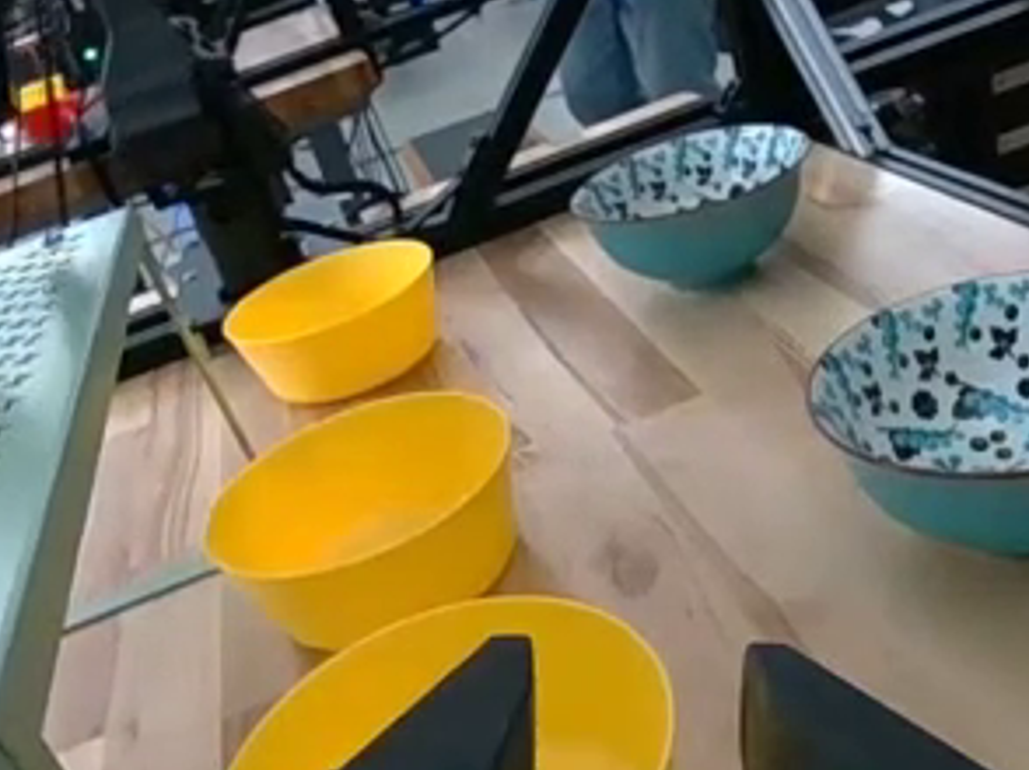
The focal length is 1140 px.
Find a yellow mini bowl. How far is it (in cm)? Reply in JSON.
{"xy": [330, 330], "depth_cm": 57.7}
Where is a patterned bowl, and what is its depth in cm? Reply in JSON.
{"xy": [1016, 400], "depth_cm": 39.5}
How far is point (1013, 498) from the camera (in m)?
0.31
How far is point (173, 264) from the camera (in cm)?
79.5
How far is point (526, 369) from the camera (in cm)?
57.6
